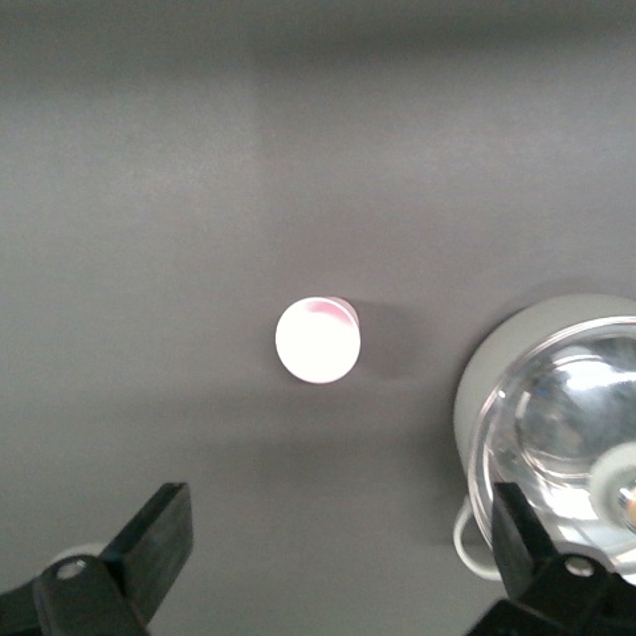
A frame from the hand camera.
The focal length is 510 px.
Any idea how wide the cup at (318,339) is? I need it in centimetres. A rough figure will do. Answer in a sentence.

The cup at (318,339) is approximately 8 centimetres in width.

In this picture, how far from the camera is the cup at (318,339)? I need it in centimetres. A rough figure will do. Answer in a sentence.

The cup at (318,339) lies at roughly 46 centimetres from the camera.

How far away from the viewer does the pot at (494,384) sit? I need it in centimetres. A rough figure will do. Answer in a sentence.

In camera coordinates, the pot at (494,384) has a depth of 41 centimetres.

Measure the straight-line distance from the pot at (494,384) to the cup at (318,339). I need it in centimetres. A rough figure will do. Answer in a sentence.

The straight-line distance between the pot at (494,384) and the cup at (318,339) is 16 centimetres.

